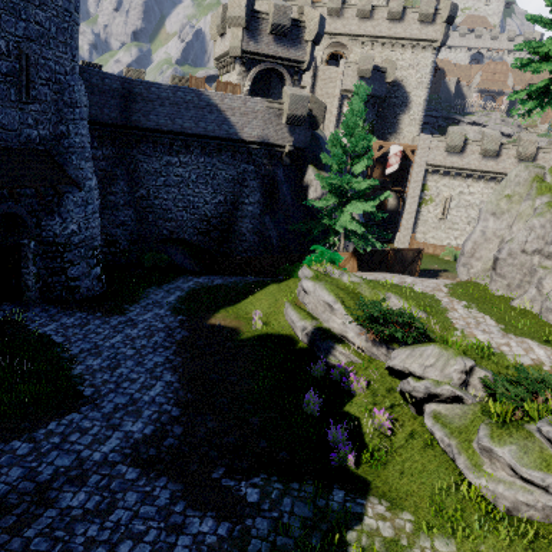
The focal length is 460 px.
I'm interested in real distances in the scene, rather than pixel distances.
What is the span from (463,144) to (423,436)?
36970 mm

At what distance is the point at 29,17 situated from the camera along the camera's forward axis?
15989 millimetres

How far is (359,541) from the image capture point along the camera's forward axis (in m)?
9.13

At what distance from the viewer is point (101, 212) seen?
1028 inches

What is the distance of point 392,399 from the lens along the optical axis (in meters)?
13.8

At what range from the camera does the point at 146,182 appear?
90.3 feet

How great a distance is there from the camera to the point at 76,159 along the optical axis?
19471mm

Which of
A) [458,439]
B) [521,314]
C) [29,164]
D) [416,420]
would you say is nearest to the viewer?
[458,439]

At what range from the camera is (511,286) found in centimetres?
2077

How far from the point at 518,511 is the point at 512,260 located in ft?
43.6

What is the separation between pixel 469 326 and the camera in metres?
16.4

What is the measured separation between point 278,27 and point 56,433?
95.5ft

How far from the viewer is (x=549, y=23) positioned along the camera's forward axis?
24356 millimetres

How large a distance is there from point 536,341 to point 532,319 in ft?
9.17

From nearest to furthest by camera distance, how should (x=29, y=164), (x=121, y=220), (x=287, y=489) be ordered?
(x=287, y=489) → (x=29, y=164) → (x=121, y=220)

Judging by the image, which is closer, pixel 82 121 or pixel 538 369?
pixel 538 369

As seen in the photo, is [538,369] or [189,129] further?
[189,129]

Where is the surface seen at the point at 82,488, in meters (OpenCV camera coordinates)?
(-4.18, 4.54, 9.62)

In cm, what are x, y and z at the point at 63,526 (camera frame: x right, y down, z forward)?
(-405, 475, 850)

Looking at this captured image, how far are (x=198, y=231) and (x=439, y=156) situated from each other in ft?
84.1

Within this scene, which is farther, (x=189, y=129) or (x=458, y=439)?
(x=189, y=129)

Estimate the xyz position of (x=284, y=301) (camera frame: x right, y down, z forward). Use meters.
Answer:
(0.32, 1.17, 21.18)

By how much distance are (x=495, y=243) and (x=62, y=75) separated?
21.7 m
